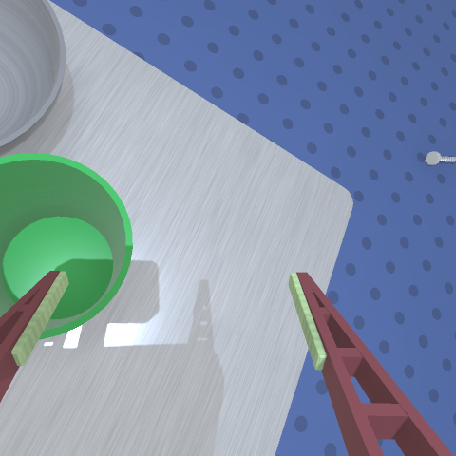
How far the fingers are from the point at (81,191) in centimetres? Reply in plain English.
Answer: Estimated at 8.9 centimetres.
How far the fingers are from the bolt in centimetres? Reply in plain English.
Answer: Estimated at 36.7 centimetres.
How far the fingers are from the mug in centimetres? Reply in plain English.
Answer: Estimated at 15.7 centimetres.
